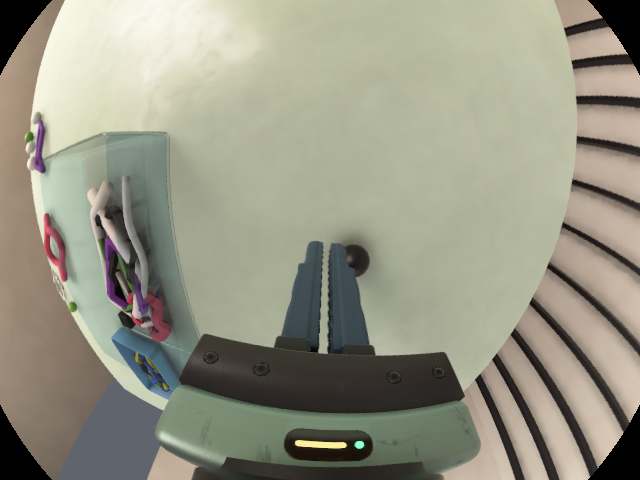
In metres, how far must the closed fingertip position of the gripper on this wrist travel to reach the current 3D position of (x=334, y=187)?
0.075

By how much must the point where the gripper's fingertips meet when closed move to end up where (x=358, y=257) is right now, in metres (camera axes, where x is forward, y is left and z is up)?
(0.038, -0.032, -0.008)

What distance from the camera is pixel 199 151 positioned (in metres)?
0.198

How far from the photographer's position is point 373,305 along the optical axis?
26.4cm

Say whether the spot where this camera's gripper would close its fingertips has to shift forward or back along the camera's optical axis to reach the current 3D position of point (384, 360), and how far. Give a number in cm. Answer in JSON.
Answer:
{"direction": "back", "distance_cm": 11.2}

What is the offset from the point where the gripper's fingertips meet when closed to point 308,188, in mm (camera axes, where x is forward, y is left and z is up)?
(44, 16, 61)

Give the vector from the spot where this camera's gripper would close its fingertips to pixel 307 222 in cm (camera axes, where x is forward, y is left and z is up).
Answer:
(5.8, 1.8, 2.8)

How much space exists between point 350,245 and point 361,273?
0.030m

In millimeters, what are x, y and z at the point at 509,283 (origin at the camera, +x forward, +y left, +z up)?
(249, -303, -70)

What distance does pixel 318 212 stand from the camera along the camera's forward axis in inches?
8.70

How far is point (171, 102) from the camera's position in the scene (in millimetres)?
174

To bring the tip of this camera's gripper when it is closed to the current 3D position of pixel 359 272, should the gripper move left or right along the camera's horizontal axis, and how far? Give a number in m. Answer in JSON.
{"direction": "right", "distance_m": 0.034}

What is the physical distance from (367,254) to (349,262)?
0.071ft

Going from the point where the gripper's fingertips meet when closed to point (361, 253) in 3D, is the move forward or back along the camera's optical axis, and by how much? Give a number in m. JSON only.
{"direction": "forward", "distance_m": 0.040}

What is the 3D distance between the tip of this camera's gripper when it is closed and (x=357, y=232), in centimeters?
7.1

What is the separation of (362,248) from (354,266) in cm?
2.1

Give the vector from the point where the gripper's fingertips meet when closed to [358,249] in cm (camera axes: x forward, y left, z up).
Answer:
(4.2, -3.3, 0.0)

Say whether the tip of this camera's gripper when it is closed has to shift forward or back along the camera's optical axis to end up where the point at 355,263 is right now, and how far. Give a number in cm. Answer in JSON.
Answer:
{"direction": "forward", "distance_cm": 3.7}

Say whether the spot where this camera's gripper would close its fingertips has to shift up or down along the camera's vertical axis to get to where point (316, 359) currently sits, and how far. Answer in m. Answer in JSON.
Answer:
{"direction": "down", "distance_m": 0.025}

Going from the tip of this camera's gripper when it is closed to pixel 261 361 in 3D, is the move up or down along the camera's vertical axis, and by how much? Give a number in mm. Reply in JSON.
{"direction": "down", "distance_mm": 25}
